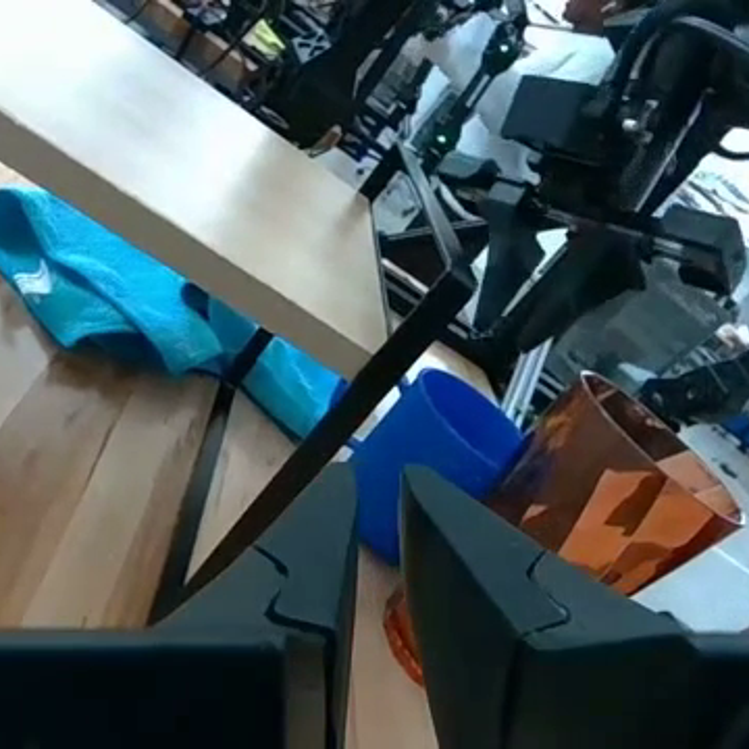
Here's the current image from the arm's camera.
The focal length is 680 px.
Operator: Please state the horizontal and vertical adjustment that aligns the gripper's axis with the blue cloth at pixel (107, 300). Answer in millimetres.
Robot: left 132 mm and down 30 mm
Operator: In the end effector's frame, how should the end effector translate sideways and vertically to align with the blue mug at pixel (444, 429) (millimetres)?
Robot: right 52 mm and down 94 mm
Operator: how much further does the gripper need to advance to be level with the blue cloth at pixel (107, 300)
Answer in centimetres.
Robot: 26.6 cm
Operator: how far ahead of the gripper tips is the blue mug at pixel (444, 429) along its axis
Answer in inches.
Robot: 9.3 in
